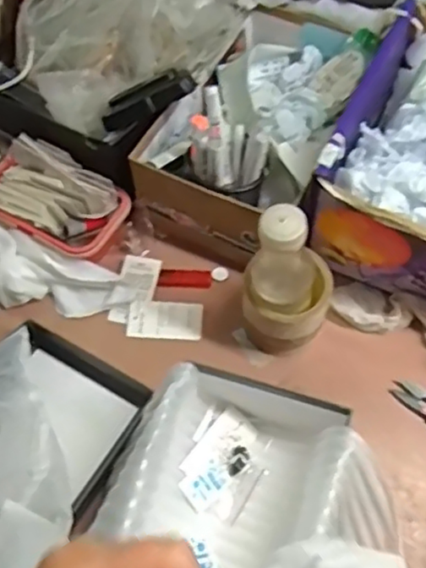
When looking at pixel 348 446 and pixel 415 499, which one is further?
pixel 415 499

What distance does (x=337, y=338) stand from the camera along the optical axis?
69.6 centimetres

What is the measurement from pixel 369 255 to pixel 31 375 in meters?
0.357

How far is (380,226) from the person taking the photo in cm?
62.4

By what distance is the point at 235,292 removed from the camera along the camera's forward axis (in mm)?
735

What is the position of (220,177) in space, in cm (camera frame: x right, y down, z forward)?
(0.8, -11.2, 69.4)

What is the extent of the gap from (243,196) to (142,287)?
15.2cm

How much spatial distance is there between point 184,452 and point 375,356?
225 mm

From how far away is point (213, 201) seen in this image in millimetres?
710

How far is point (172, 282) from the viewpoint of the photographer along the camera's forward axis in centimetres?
75.6

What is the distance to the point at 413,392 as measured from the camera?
0.671 m

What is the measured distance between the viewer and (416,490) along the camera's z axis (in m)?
0.635

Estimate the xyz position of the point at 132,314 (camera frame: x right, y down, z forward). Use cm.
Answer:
(-8.7, 3.4, 72.5)

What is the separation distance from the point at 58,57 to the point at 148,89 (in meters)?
0.117

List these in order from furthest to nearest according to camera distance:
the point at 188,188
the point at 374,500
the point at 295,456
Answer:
the point at 188,188
the point at 295,456
the point at 374,500

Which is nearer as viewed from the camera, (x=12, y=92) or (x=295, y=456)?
(x=295, y=456)

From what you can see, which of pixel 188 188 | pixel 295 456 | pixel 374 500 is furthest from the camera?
pixel 188 188

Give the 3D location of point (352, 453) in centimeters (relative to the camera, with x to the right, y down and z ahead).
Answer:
(11.6, 14.2, 55.0)

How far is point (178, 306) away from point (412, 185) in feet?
0.915

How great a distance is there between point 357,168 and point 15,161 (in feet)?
1.264

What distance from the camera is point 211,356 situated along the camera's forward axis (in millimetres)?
696

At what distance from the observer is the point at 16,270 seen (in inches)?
28.33
